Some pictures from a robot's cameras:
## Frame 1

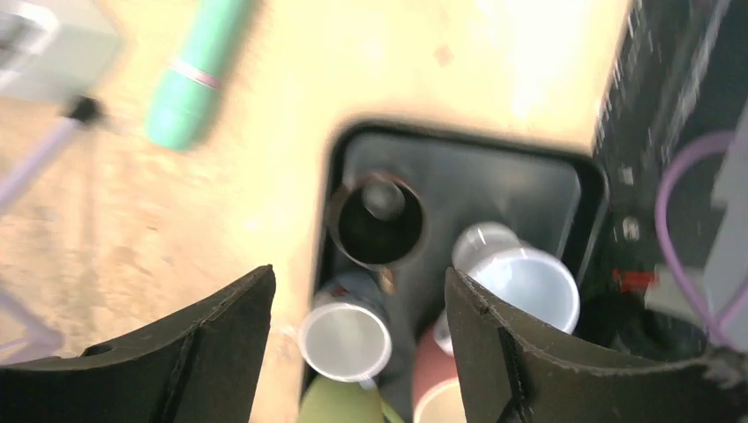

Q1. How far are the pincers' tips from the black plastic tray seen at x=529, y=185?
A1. My estimate: 24.7 centimeters.

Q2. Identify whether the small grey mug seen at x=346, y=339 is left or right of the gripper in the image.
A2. My answer: left.

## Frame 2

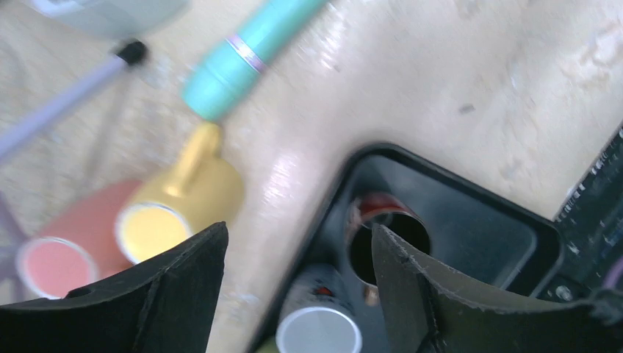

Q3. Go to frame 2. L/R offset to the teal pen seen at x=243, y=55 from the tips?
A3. Maybe 4.9 centimeters to the left.

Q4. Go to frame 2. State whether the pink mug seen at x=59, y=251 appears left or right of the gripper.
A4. Easy: left.

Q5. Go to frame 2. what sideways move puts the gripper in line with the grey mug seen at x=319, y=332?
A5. About 1.1 centimeters to the right, I think.

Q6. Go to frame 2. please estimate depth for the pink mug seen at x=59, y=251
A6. That's 22.6 centimeters.

